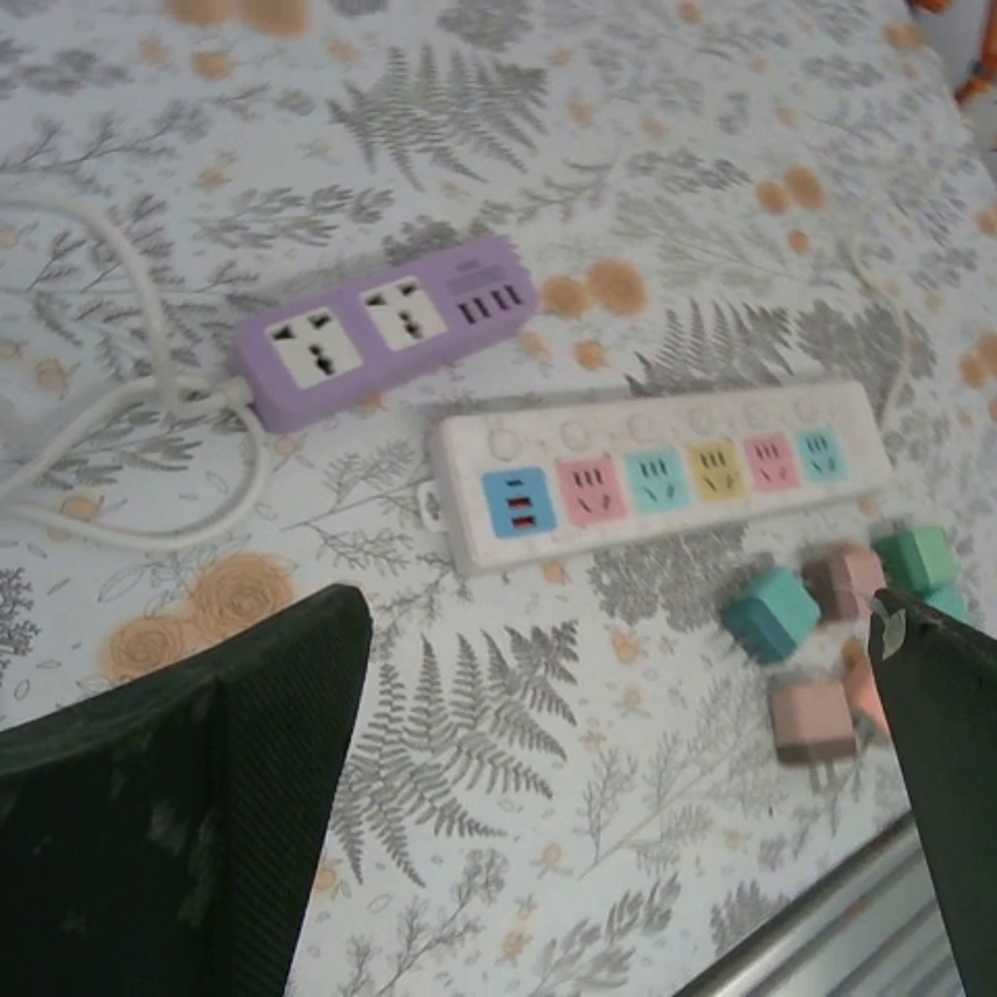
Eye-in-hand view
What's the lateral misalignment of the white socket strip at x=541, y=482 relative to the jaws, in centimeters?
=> 3.9 left
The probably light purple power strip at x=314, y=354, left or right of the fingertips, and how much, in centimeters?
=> 14.2 left
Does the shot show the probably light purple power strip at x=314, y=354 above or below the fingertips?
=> above
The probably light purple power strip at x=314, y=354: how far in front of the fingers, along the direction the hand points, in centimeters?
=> 21.4
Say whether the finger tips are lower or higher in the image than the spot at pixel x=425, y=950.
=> higher
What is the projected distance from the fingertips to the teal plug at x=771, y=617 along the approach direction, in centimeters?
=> 16.8
